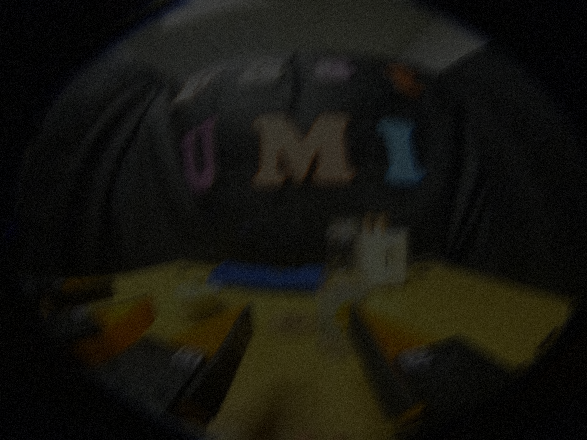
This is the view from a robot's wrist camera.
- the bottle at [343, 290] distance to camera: 0.201 m.
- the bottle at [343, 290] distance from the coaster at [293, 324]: 0.178 m.
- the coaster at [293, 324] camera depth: 0.311 m.
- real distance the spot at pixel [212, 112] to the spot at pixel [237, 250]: 0.779 m.
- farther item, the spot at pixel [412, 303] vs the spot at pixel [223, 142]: The spot at pixel [223, 142].
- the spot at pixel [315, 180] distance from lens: 0.722 m.
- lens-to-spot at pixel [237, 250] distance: 0.799 m.
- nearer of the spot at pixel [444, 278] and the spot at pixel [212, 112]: The spot at pixel [444, 278].
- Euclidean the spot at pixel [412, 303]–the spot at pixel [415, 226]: 0.444 m.
